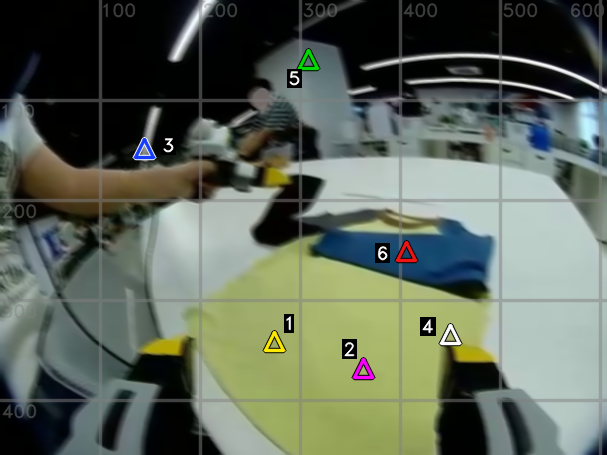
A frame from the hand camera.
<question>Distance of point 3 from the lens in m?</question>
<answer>I'd say 3.611 m.</answer>
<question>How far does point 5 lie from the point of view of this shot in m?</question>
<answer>Around 2.512 m.</answer>
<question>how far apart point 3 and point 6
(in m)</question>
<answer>That's roughly 5.248 m.</answer>
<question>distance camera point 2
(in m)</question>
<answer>It's roughly 0.168 m from the lens.</answer>
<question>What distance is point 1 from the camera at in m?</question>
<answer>It's roughly 0.223 m from the lens.</answer>
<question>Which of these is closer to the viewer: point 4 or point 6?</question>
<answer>point 4</answer>
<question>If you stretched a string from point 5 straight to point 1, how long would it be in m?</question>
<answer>They're about 3.486 m apart.</answer>
